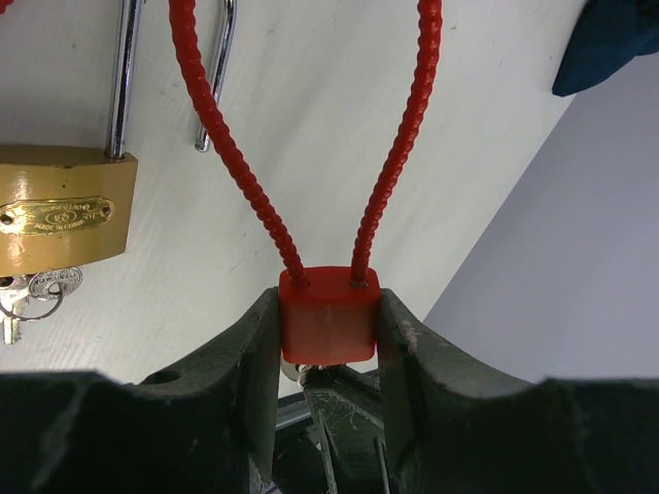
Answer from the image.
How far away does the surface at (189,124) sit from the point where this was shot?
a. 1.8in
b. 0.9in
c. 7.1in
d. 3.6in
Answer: c. 7.1in
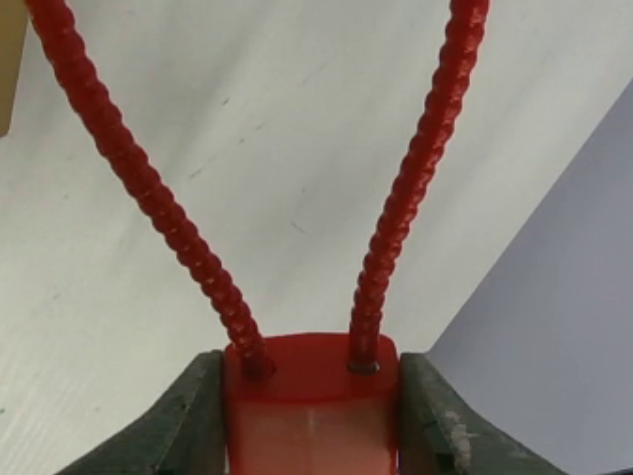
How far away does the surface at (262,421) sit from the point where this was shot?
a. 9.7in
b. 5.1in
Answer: b. 5.1in
